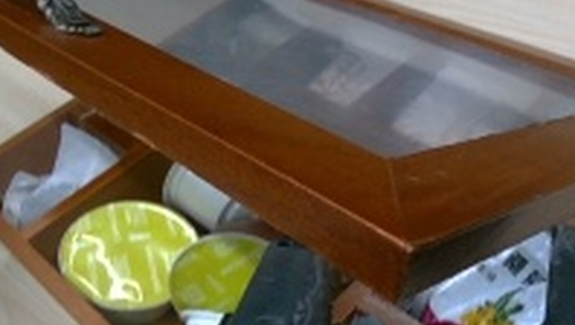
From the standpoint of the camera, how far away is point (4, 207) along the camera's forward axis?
1.022ft

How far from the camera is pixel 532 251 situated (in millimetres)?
202

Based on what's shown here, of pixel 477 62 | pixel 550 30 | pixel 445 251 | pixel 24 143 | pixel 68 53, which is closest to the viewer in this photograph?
pixel 445 251

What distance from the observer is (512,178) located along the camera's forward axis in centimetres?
9.5

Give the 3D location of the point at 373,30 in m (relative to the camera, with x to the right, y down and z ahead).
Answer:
(0.038, -0.056, 0.276)

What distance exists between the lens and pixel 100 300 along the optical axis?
0.798 ft

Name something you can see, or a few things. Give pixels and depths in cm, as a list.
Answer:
- yellow-topped capsule (120, 251): 26.0 cm

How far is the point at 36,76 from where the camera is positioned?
1.509ft

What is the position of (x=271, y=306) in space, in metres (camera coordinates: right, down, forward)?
(-0.002, 0.017, 0.074)

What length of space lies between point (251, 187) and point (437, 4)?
0.356m

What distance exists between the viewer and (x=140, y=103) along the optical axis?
0.109m

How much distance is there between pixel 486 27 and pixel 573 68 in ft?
0.455

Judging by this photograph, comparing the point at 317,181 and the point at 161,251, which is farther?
the point at 161,251

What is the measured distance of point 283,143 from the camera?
0.096 metres

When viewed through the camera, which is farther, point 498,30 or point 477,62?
point 498,30

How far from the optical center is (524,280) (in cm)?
19.6

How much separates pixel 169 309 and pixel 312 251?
0.654 feet

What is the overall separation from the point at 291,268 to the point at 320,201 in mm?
11
